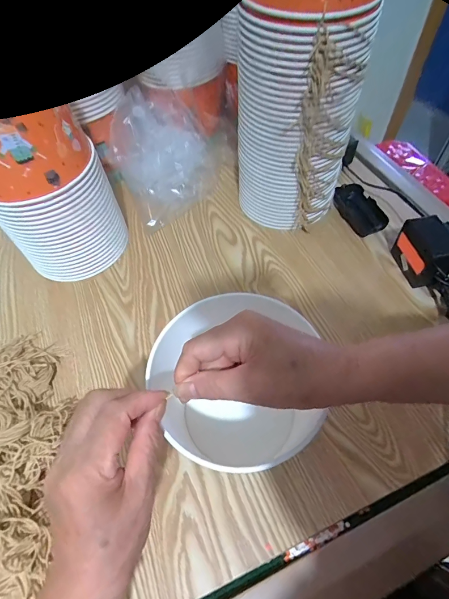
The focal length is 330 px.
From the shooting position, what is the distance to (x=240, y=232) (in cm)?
58.2

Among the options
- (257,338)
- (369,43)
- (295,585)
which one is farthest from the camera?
(369,43)

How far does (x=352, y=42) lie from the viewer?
14.05 inches

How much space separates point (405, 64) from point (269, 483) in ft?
4.879

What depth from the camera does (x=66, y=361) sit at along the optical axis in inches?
18.04

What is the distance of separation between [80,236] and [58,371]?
0.195 metres

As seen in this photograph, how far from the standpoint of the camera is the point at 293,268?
0.533m

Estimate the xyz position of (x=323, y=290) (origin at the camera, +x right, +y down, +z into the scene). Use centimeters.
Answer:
(15.1, -1.4, 51.0)

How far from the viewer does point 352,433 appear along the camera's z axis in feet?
1.295

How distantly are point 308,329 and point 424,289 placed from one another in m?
0.280

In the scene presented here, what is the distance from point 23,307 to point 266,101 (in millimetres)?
457

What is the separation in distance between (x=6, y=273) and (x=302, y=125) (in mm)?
506

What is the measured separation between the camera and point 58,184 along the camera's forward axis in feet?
1.336

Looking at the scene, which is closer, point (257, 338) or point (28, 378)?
point (257, 338)

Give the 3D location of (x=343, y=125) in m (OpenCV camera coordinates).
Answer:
(0.161, -0.234, 0.450)

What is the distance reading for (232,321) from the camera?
0.238 metres

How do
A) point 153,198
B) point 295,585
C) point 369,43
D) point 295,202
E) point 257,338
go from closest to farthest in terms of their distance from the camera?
point 257,338 < point 295,585 < point 369,43 < point 295,202 < point 153,198

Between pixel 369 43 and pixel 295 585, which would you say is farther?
pixel 369 43

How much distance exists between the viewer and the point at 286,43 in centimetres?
37.3

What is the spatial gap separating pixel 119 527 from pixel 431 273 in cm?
47.4

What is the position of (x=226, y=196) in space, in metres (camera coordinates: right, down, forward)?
(0.004, -0.197, 0.639)

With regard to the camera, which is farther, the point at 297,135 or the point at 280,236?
the point at 280,236

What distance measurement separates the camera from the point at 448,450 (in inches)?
14.75
